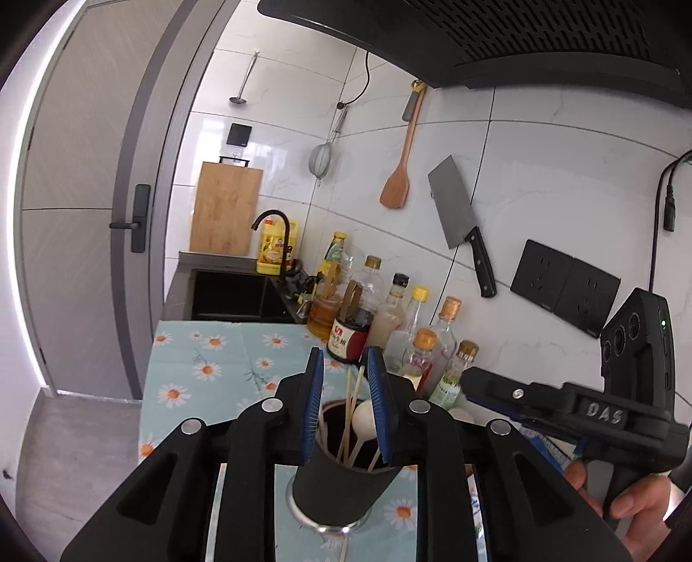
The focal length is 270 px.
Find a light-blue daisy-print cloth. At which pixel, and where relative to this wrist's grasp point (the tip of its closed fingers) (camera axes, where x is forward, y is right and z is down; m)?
(208, 372), offset (0.330, -0.276, 0.130)

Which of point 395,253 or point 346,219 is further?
point 346,219

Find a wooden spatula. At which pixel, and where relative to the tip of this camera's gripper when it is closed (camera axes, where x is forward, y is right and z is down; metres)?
[398, 173], offset (0.488, 0.127, -0.325)

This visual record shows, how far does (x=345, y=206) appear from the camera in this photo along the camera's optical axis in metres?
0.858

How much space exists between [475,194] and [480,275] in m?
0.158

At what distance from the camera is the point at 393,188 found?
2.079 feet

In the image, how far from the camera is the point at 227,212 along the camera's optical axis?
95.7cm

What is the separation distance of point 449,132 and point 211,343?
719 mm

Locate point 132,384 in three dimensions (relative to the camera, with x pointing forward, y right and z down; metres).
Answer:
(1.031, -1.169, 0.520)

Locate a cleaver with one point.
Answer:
(459, 221)

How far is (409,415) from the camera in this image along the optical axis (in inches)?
2.95

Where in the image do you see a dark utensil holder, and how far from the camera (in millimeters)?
(342,484), 198 millimeters

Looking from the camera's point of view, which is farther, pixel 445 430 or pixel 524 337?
pixel 524 337

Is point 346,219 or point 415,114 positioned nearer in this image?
point 415,114

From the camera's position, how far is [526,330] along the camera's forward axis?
1.150ft

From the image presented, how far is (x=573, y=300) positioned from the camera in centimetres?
27.9

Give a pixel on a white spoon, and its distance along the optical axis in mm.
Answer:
[364,423], 270 mm

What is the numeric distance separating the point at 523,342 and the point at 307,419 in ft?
1.322

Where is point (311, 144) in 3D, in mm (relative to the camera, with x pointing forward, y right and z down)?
(1013, -154, -616)

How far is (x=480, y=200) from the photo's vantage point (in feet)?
1.419

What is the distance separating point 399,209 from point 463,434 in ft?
2.031

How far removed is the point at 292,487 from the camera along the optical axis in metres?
0.272
